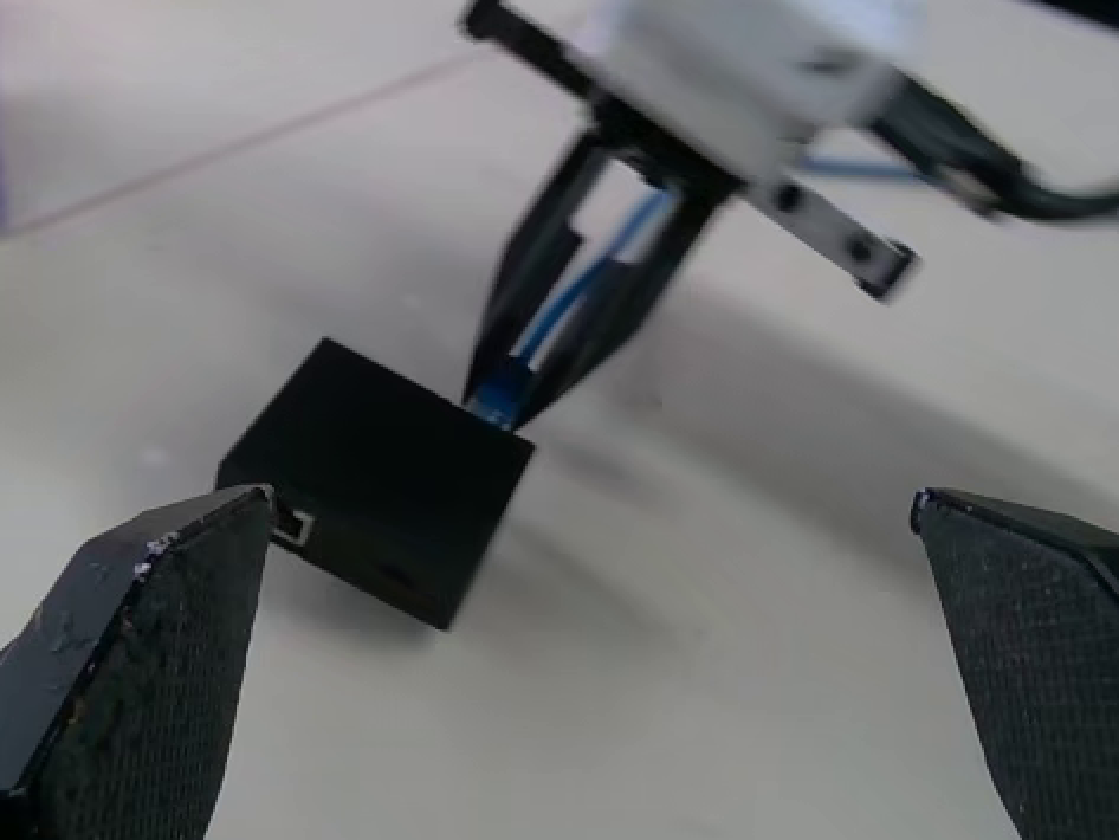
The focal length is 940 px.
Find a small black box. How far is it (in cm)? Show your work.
Position in the image: (393, 481)
Edges: (258, 419), (491, 540)
Apparent size = sqrt((491 - 258)^2 + (540 - 419)^2) = 263 px
Real size: about 5.3 cm
Depth = focal length * real size / apparent size = 940 * 5.3 / 263 = 18.9 cm
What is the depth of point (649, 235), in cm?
21.2
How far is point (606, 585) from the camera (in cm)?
21.1
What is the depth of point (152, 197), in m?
0.279
